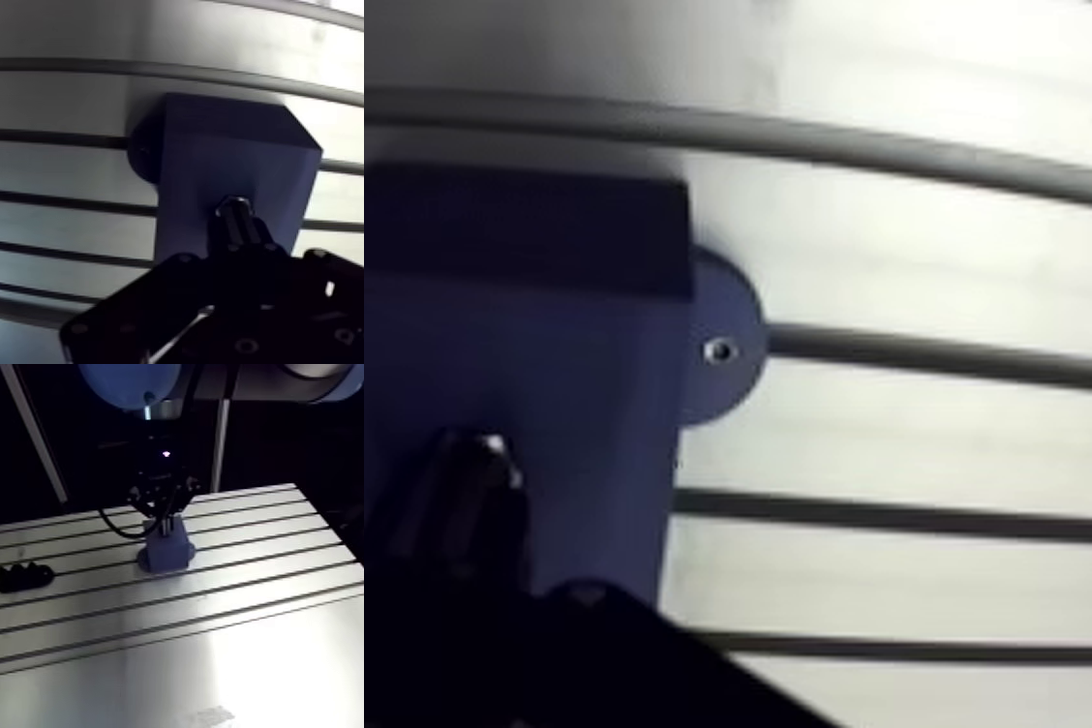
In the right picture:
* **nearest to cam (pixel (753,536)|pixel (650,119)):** pixel (650,119)
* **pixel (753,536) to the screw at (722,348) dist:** 0.062 m
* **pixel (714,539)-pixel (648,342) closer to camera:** pixel (648,342)
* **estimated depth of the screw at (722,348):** 0.237 m
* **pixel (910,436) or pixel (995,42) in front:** pixel (995,42)
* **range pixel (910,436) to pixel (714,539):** 0.061 m
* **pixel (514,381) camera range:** 0.166 m
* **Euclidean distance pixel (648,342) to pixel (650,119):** 0.078 m
